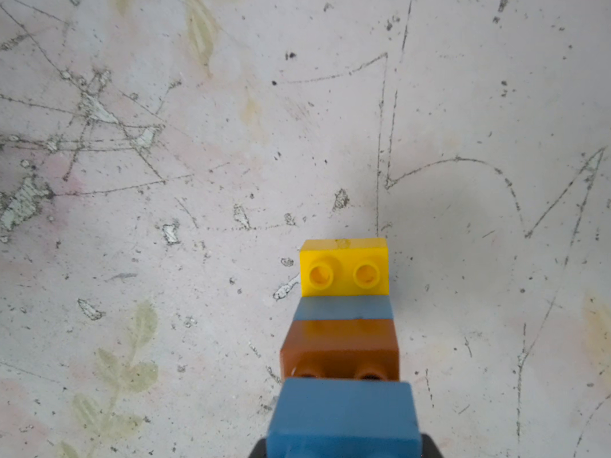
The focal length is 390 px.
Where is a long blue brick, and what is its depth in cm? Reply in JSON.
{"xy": [314, 306], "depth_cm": 12.9}
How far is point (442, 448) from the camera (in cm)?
21.2
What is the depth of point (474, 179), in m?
0.18
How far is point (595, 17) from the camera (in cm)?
16.8
